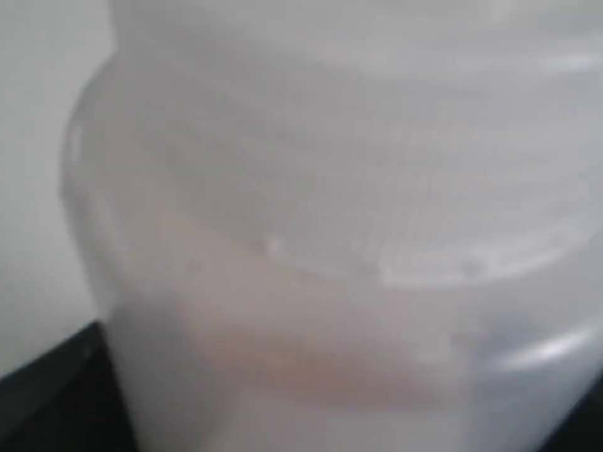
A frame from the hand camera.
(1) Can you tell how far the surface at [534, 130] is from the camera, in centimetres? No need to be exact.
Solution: 33 centimetres
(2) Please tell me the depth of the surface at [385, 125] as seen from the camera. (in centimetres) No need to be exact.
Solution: 31 centimetres
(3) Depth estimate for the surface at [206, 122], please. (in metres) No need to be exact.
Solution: 0.31 metres
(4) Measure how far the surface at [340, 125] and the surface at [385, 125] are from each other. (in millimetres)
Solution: 25 millimetres
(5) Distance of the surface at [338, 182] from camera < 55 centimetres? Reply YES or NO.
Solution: YES
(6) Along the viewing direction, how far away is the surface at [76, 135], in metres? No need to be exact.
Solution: 0.32 metres
